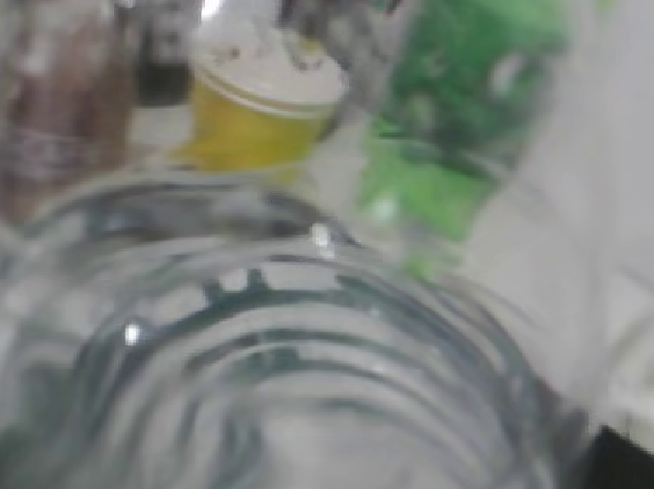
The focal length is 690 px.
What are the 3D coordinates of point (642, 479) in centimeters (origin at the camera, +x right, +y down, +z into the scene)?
(3.3, 2.5, 7.5)

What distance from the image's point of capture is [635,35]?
0.381 m

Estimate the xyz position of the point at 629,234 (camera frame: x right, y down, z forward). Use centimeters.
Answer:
(18.0, -0.6, 42.3)

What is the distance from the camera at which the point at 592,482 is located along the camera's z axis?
0.243 ft

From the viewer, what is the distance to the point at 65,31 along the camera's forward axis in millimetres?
303

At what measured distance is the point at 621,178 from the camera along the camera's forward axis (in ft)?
1.358

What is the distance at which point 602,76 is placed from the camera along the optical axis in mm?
399

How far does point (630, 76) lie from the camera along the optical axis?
390 mm

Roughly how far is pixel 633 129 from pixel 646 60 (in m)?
0.038

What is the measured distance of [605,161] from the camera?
1.362 feet

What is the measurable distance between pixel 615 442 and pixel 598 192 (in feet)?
1.213

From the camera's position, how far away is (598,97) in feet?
1.327

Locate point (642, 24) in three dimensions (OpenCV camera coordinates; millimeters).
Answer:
(168, -118, 377)

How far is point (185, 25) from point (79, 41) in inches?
2.00

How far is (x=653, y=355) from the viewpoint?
33.7cm
